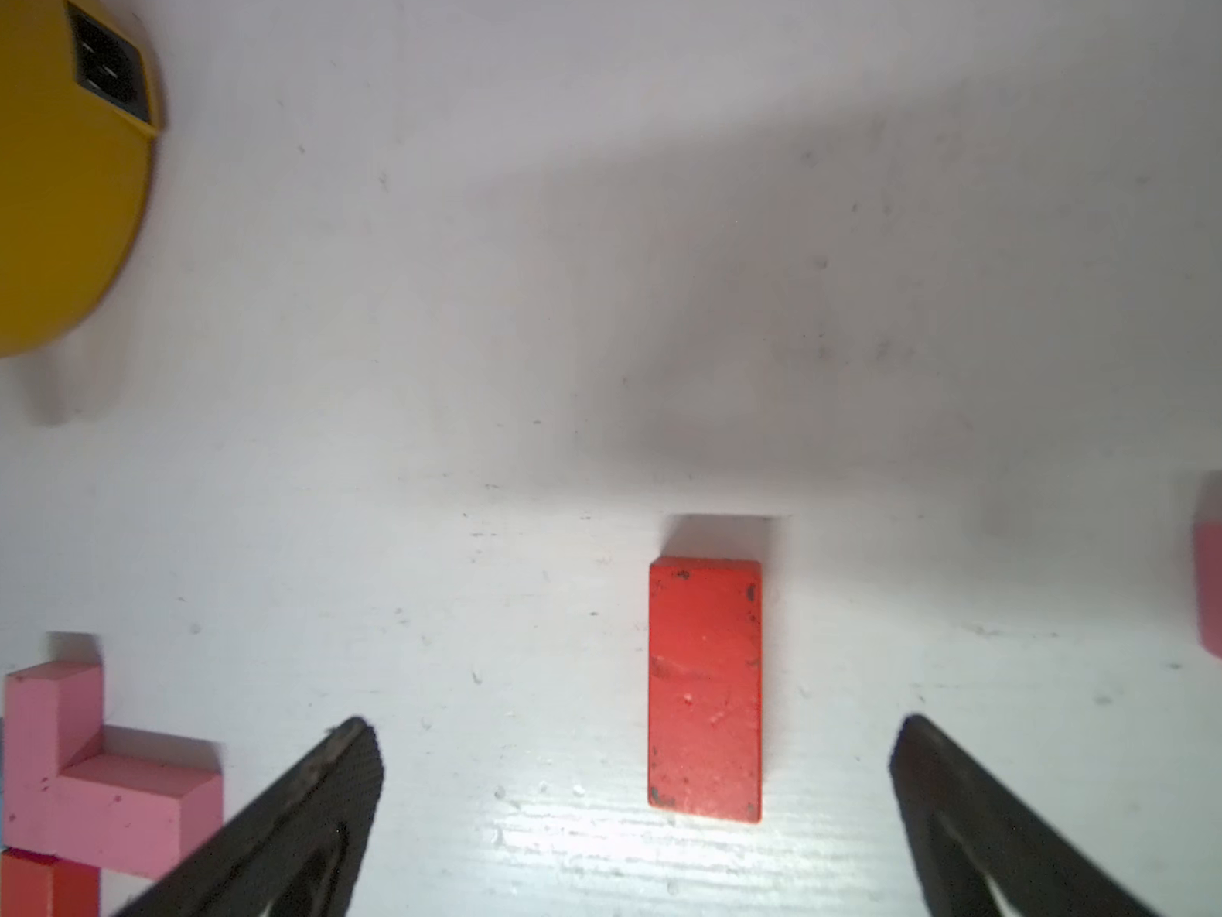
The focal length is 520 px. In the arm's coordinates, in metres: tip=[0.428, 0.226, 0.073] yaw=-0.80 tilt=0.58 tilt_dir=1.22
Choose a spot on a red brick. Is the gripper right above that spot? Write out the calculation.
Red brick: at (703, 687)
Where the gripper would land: (682, 664)
Error right in the picture ≈ 0.005 m
Error up in the picture ≈ -0.005 m
Picture right, in the arm's axes = (cos(yaw), sin(yaw)) = (cos(-0.80), sin(-0.80)) = (0.697, -0.717)
Picture up, in the arm's axes = (-sin(yaw), cos(yaw)) = (0.717, 0.697)
Move = error right × picture right + error up × picture up = 0.005 × (0.697, -0.717) + (-0.005) × (0.717, 0.697) = (0.000, -0.007) m
Target = tip + move = (0.428, 0.226) + (0.000, -0.007) = (0.428, 0.219) m
Distance to move = √(0.000² + (-0.007)²) = 0.007 m
Lined up (within 0.02 m)? 0.007 < 0.02, so yes
